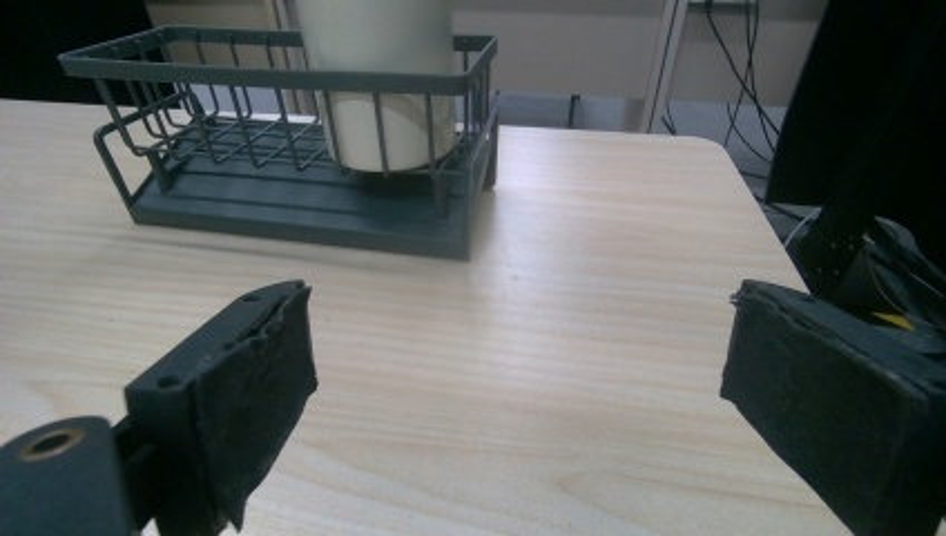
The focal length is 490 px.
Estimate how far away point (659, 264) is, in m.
0.281
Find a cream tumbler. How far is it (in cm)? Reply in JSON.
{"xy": [375, 36], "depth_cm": 22.8}
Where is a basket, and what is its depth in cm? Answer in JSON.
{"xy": [224, 161], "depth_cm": 33.3}
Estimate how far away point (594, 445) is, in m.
0.188
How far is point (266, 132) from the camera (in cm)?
32.8
